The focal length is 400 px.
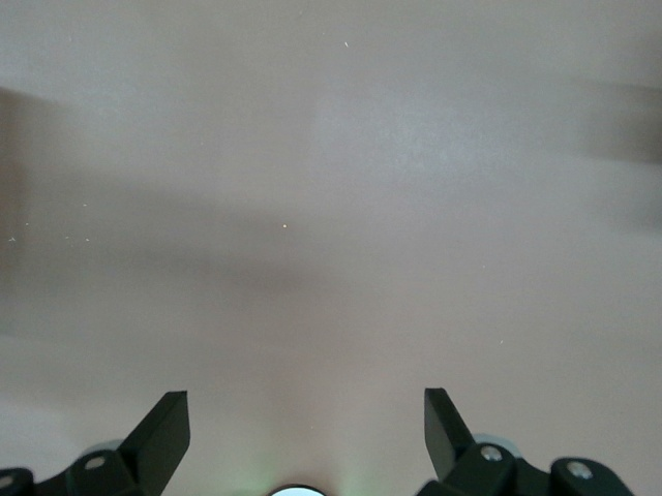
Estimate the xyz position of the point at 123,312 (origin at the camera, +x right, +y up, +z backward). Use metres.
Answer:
(-0.344, -0.103, -0.652)

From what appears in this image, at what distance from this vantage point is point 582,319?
2.052ft

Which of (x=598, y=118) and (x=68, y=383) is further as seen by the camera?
(x=68, y=383)

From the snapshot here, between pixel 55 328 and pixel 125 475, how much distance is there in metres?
0.701

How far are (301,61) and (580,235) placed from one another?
19.14 inches

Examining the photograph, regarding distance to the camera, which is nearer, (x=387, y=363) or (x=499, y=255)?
(x=499, y=255)

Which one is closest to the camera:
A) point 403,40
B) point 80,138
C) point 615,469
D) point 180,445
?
point 180,445

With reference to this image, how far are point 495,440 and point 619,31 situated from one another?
2.119ft

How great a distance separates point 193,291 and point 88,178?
0.236 metres

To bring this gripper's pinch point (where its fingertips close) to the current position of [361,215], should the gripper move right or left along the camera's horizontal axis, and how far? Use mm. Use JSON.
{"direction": "right", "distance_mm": 53}

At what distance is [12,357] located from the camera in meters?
0.677

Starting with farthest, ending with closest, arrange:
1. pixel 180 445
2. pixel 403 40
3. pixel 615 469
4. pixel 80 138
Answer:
pixel 615 469 > pixel 80 138 > pixel 403 40 > pixel 180 445

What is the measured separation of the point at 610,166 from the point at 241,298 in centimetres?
58.9

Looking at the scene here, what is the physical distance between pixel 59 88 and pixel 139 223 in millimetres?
225

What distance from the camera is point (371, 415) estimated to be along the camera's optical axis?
67.4cm

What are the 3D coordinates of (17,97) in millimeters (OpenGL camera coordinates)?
(-470, 226, -589)

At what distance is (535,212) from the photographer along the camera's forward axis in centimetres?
59.5

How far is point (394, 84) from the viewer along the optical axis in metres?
0.566

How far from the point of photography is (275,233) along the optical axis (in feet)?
2.023

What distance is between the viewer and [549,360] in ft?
2.103

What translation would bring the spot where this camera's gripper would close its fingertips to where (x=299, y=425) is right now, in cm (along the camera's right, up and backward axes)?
(-4.8, -24.1, -51.8)

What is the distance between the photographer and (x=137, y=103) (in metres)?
0.585

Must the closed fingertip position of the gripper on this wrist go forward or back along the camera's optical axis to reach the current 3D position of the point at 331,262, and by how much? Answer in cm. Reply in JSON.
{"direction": "forward", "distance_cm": 45.9}

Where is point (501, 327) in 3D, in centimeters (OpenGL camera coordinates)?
(26.6, -12.3, -63.3)

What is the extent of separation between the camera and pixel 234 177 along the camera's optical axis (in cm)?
60.2

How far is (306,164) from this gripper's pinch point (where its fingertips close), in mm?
469

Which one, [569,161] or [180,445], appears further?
[569,161]
